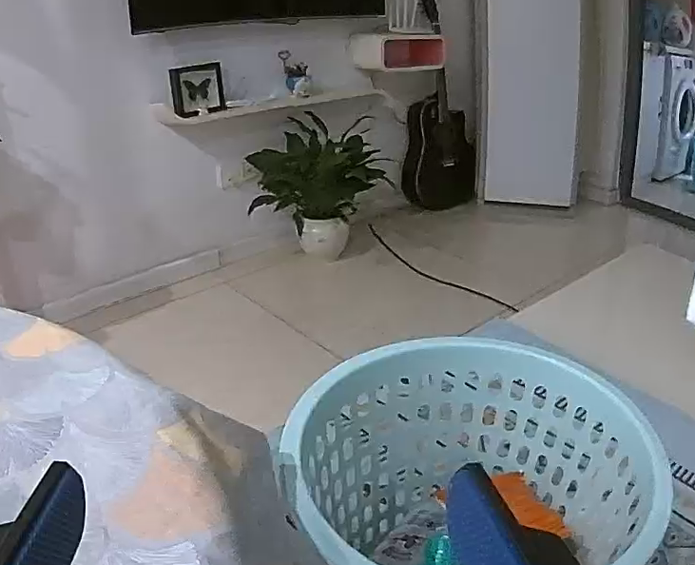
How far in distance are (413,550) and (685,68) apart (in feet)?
12.63

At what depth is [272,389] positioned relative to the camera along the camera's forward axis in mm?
1482

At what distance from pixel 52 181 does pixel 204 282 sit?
646 mm

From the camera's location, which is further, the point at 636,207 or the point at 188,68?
the point at 636,207

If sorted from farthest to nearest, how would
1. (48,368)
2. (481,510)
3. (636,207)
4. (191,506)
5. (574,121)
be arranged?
(636,207), (574,121), (48,368), (191,506), (481,510)

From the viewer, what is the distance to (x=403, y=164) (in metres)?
2.61

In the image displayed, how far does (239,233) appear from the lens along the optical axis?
2.16 m

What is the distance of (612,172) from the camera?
281.3cm

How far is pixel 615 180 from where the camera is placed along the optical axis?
2830 millimetres

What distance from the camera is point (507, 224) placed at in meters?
2.53

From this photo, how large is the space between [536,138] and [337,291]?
1.30m

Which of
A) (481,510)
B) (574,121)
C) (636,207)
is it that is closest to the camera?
(481,510)

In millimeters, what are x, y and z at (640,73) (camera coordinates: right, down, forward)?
(1539, -1090, 2627)

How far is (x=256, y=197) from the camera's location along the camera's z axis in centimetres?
215.0

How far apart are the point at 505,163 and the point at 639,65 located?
0.96m

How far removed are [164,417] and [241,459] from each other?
45 mm

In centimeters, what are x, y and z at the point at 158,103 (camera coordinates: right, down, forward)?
(-60.7, -60.1, 179.4)

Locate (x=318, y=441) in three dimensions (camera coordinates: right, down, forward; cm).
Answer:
(-1.9, 11.3, 40.4)

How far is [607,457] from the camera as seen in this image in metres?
0.40

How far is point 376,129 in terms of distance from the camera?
2.43 metres

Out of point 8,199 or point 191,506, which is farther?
point 8,199

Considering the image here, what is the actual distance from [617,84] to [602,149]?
354mm

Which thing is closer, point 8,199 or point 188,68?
point 8,199
